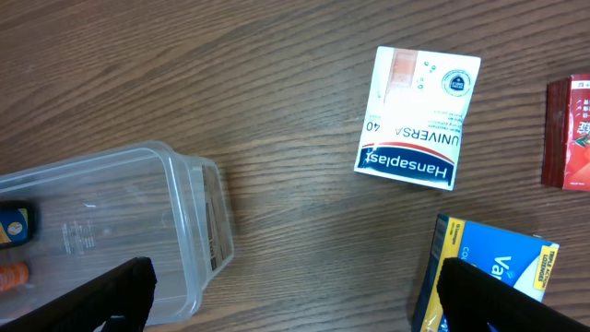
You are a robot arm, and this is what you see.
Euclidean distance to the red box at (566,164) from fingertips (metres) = 0.25
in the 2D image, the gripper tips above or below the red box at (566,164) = below
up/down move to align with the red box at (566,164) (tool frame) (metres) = down: 0.02
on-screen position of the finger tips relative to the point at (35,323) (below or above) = above
